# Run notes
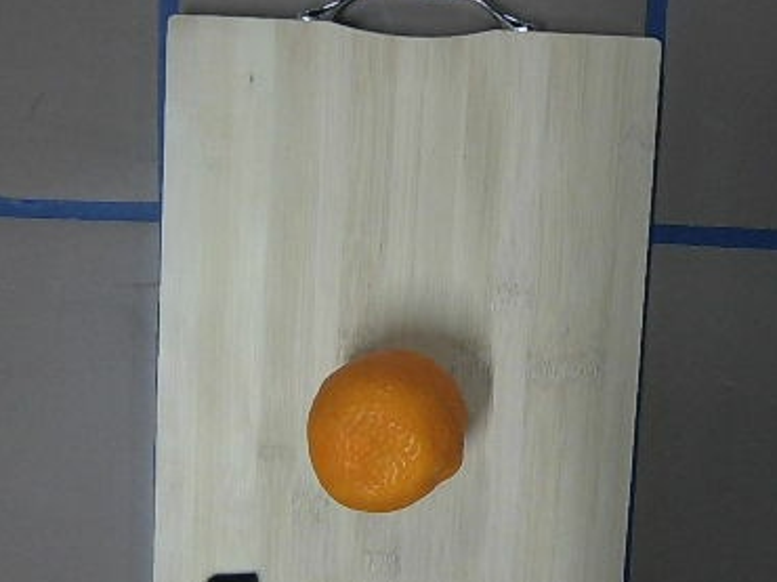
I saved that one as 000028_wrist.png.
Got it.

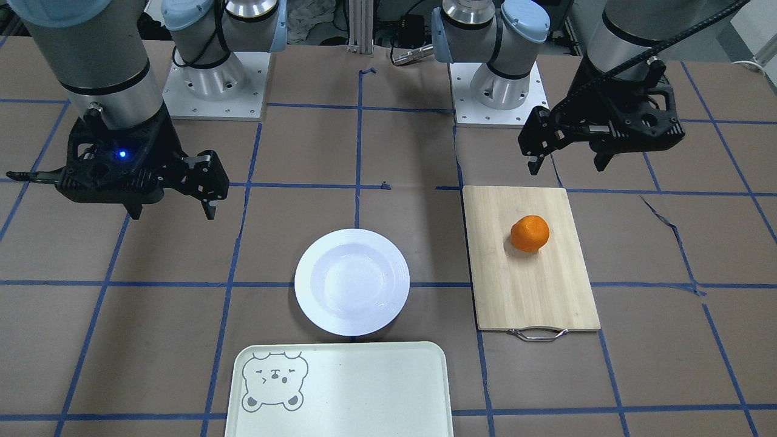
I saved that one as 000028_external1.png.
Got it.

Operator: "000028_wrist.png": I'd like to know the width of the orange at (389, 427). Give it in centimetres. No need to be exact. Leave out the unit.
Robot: 7
